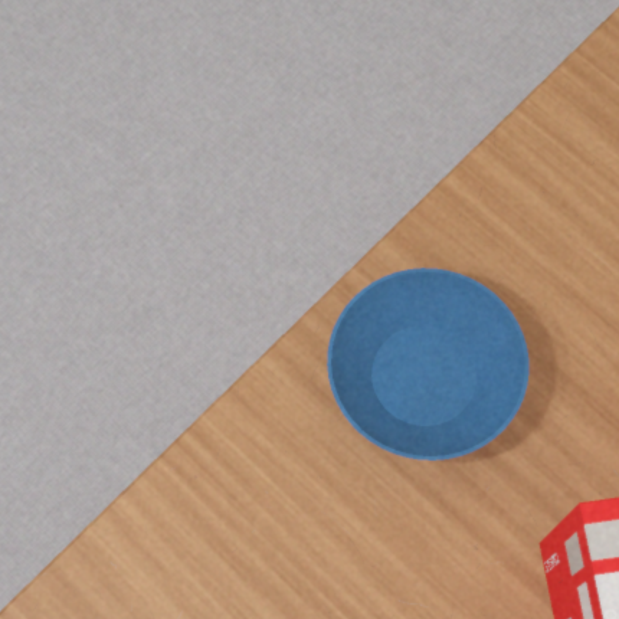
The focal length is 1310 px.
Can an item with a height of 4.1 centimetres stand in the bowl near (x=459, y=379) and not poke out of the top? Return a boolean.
False

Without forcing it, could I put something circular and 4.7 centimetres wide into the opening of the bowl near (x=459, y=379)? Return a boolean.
True

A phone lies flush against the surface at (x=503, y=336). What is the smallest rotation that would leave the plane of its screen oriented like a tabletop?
48 degrees

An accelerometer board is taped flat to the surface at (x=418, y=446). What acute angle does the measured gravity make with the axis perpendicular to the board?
48 degrees

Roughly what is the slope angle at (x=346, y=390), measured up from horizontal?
49 degrees

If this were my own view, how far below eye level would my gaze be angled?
70 degrees

